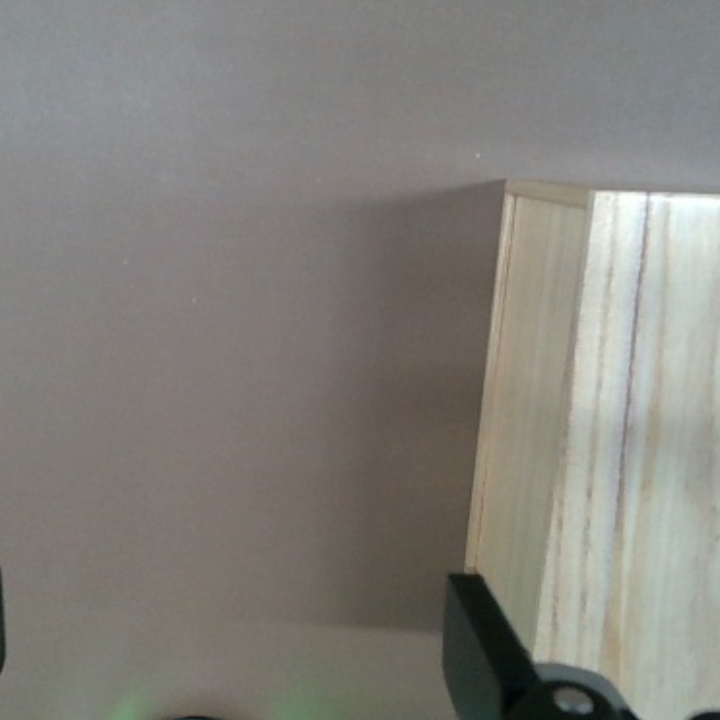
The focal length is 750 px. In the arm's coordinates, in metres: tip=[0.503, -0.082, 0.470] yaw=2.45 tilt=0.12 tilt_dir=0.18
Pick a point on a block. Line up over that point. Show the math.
Block: pixel (678, 526)
Where the gripper would land: (304, 303)
Offset right in the picture ~ 0.221 m
Offset up in the picture ~ -0.102 m
Picture right, in the arm's axes = (cos(yaw), sin(yaw)) = (cos(2.45), sin(2.45)) = (-0.770, 0.638)
Picture up, in the arm's axes = (-sin(yaw), cos(yaw)) = (-0.638, -0.770)
Move = offset right * picture right + offset up * picture up = 0.221 * (-0.770, 0.638) + (-0.102) * (-0.638, -0.770) = (-0.105, 0.220) m
New position = tip + move = (0.503, -0.082) + (-0.105, 0.220) = (0.398, 0.138) m
Distance to move = sqrt((-0.105)**2 + 0.220**2) = 0.244 m
Lined up already (within 0.02 m)? 0.244 >= 0.02, so no
